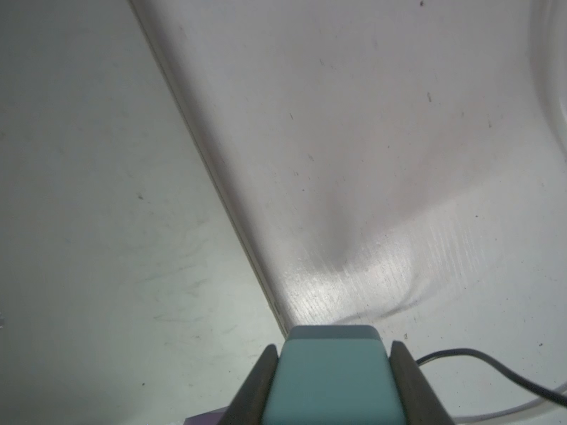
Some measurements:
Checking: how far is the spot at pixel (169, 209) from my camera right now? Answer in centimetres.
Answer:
13
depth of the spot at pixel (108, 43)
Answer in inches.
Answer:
4
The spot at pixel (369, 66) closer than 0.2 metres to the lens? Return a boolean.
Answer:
True
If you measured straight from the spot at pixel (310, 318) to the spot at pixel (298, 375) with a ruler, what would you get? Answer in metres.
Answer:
0.07
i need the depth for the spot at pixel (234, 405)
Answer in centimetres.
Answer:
7
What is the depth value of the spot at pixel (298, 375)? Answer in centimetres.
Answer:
8
